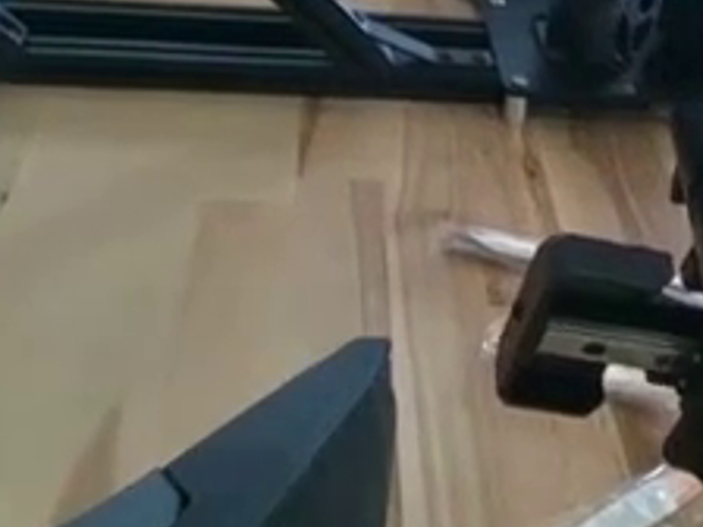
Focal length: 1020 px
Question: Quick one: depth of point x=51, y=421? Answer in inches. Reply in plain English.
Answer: The distance from the camera to point x=51, y=421 is 15.5in.

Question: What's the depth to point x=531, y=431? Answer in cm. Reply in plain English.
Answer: In this image, the depth of point x=531, y=431 is roughly 39.3cm.

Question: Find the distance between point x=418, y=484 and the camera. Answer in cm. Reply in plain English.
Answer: In camera coordinates, point x=418, y=484 has a depth of 37.3cm.

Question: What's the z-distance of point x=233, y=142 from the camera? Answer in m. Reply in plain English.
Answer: Measured from the camera, point x=233, y=142 is 0.543m away.

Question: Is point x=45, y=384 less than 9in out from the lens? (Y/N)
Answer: N

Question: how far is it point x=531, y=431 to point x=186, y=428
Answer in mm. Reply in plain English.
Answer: Straight-line distance, point x=531, y=431 to point x=186, y=428: 129mm.

